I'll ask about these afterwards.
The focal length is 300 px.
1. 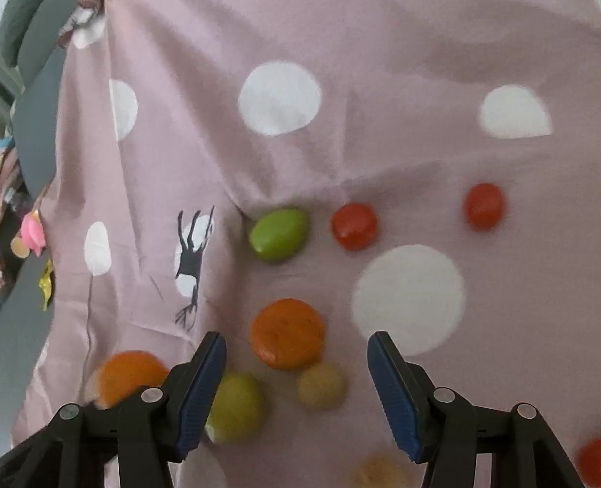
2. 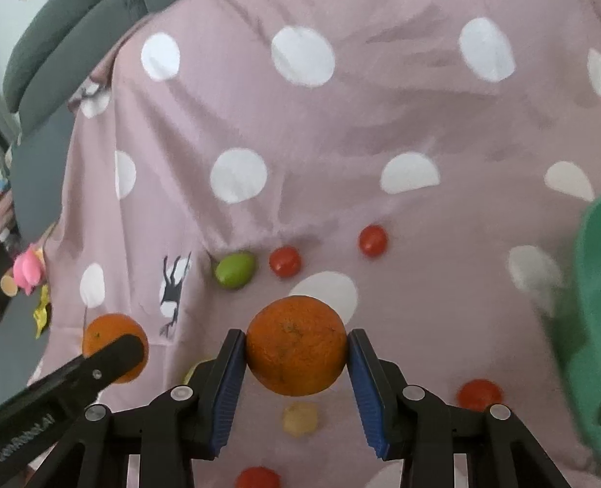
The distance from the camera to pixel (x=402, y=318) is 221 mm.
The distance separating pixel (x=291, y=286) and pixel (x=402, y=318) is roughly 112 mm.
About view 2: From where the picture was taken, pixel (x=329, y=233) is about 296 mm away.
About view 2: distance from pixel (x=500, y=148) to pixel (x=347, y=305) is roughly 252 mm
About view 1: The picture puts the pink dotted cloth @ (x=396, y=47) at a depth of 187 mm.
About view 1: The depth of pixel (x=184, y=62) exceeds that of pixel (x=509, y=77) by 47 mm.
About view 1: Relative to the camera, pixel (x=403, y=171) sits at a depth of 184 mm.
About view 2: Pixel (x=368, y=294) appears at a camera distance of 250 mm.
